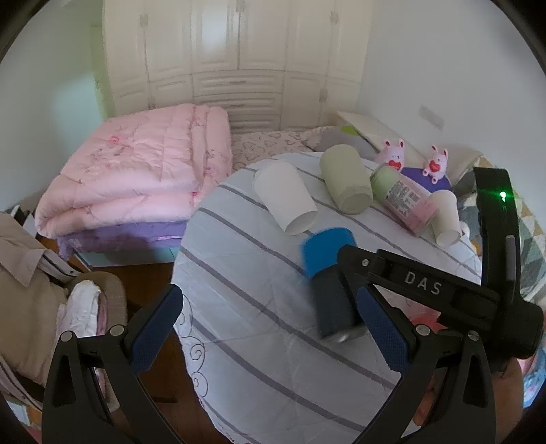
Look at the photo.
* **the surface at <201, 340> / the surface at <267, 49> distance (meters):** 1.944
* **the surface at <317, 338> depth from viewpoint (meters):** 0.193
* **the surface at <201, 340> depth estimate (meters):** 0.185
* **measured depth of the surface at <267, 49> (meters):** 1.307
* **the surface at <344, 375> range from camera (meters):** 0.163
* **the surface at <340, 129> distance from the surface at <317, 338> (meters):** 1.364
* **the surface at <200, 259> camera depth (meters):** 0.252
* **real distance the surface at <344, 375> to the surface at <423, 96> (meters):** 1.654
